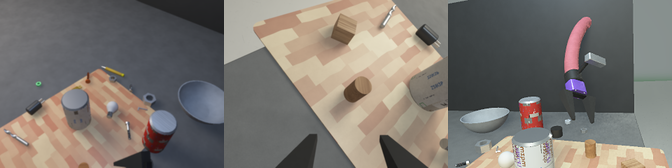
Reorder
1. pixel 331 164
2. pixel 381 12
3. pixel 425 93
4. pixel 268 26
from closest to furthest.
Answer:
pixel 331 164 < pixel 268 26 < pixel 425 93 < pixel 381 12

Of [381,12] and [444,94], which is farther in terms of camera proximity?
[381,12]

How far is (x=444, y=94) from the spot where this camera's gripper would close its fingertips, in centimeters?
17.8

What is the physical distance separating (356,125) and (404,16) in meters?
0.31

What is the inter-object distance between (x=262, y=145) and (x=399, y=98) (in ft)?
0.72

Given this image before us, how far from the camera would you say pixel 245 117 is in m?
0.19

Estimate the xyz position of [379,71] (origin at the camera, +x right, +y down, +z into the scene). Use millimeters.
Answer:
(77, -23, 296)

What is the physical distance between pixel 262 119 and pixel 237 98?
0.04 metres

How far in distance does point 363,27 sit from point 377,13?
0.07 m

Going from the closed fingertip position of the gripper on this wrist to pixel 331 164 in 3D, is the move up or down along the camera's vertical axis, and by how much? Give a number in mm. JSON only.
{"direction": "down", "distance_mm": 47}

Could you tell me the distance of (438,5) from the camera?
50.5cm

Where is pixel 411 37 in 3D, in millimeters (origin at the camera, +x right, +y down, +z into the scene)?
(173, -106, 378)

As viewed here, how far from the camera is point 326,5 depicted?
12.31 inches

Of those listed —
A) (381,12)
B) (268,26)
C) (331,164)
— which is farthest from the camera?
(381,12)

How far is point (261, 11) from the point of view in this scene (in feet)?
3.28

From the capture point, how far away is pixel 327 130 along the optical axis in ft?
0.72

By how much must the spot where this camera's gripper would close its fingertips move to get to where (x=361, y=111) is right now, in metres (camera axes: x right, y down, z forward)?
(0.026, -0.011, 0.085)

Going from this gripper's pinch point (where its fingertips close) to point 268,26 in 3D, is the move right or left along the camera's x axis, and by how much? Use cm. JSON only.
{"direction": "left", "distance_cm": 11.2}

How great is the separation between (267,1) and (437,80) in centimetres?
111.5

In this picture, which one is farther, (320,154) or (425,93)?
(425,93)

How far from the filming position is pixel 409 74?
32.3 centimetres

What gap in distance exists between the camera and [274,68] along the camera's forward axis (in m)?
0.23

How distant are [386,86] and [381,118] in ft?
0.20

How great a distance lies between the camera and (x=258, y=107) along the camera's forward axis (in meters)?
0.20

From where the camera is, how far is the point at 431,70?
26.5cm

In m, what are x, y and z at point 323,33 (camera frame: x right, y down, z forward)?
(-0.020, -0.085, 0.282)
